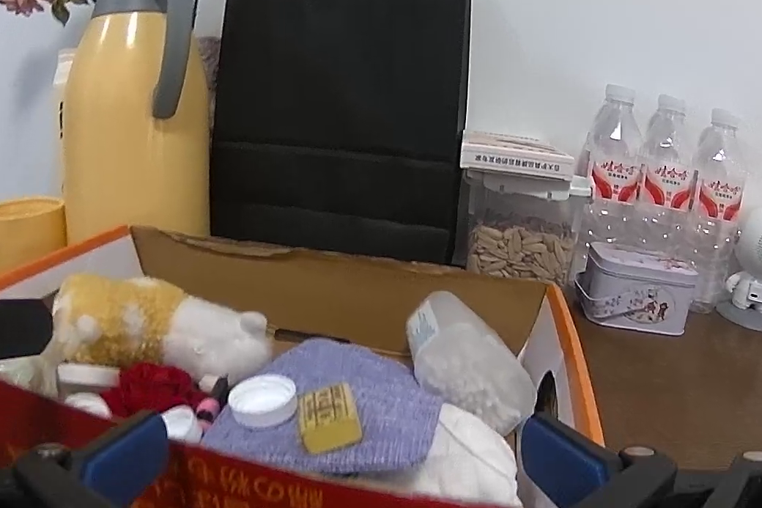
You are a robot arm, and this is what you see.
Suppose a depth-based mist overlay is applied to the picture. Which of the seed jar or the white cap at (263, 401) would be hidden more by the mist?
1: the white cap
2: the seed jar
-> 2
If a gripper meant to grasp the rightmost of the small yellow block at (331, 416) or the seed jar in the image slipped onto the other one, which did it end up grasping?
1: the small yellow block
2: the seed jar
-> 1
If a point cloud filter discards everything nearer than a cutoff distance, which of the seed jar or the small yellow block at (331, 416) could survive while the other is cut?
1: the seed jar
2: the small yellow block
-> 1
Which of the small yellow block at (331, 416) or the seed jar sits with a smaller gap to the image's upper border?
1: the small yellow block
2: the seed jar
-> 2
If you stood in front of the camera, facing it, which way, left or right, would you turn your head to look straight at the seed jar?
1: right
2: left
-> 2
Which side of the image has the white cap at (263, 401) in it, left or right?
1: left
2: right
-> 1
